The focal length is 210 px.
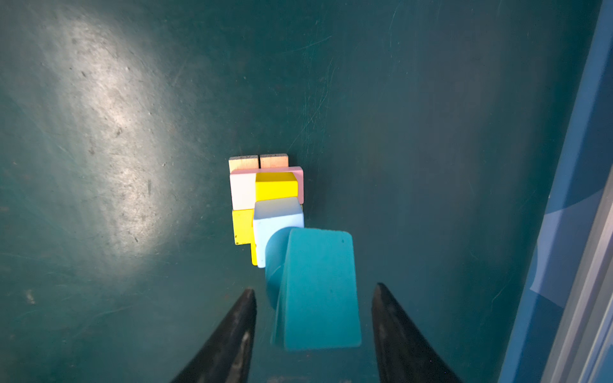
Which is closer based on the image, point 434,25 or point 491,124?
point 434,25

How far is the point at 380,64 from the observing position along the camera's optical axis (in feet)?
0.675

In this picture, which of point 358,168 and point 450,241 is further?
point 450,241

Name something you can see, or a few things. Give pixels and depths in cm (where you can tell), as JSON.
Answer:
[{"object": "pink slab", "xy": [265, 170]}, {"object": "teal house-shape", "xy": [318, 285]}, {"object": "pale-blue cube", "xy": [277, 215], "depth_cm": 12.0}]

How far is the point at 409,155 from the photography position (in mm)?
236

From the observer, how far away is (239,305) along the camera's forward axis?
0.081 meters

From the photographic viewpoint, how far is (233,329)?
7.2 centimetres

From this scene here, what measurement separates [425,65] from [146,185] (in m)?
0.283

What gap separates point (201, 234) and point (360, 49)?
22.2 cm

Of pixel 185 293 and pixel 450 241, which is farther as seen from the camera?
pixel 450 241

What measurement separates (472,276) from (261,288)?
0.291 m

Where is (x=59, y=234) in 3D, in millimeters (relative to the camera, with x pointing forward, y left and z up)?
(182, 211, -47)

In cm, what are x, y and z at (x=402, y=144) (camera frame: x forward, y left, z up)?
(23.1, -10.0, 3.1)

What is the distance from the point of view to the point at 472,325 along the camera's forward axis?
32.9 cm

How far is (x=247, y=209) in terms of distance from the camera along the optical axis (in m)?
0.179

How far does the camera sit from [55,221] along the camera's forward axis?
179 millimetres

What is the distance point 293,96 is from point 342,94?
4.7cm

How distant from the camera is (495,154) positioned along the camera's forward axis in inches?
10.27
